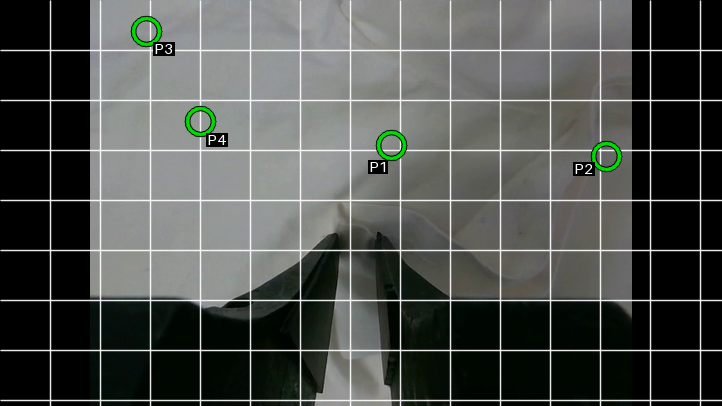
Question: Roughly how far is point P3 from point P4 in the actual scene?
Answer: Approx. 1.6 inches.

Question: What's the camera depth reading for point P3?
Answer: Approx. 5.5 inches.

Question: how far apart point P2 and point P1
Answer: Approx. 3.2 inches.

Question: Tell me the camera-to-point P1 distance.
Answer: Approx. 5.3 inches.

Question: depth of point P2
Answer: Approx. 4.9 inches.

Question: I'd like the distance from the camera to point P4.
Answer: Approx. 5.7 inches.

